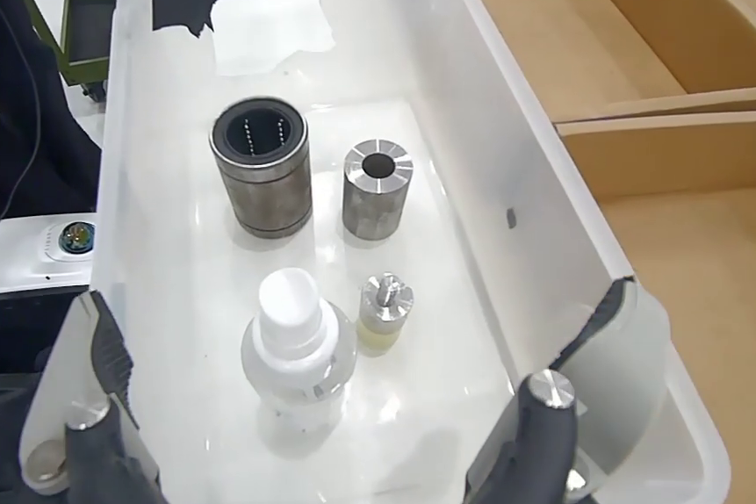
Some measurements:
Q1. If the metal bushing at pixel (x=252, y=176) were shoved to the left across the picture, would it head toward the edge or the middle?
A1. the edge

Q2. To tow the metal bushing toward the nearer side edge of the picture, do you pull it right?
A2. no

